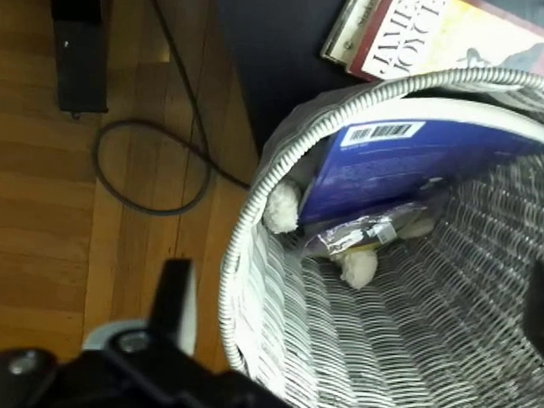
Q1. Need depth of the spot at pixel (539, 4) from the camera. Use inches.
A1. 24 in

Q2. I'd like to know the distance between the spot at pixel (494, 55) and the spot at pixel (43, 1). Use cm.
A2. 76 cm

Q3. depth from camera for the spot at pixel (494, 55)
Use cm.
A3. 57 cm

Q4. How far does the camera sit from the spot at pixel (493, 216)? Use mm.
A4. 549 mm

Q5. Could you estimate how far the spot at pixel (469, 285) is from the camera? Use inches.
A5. 22 in

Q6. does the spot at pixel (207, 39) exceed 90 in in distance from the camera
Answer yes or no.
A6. No

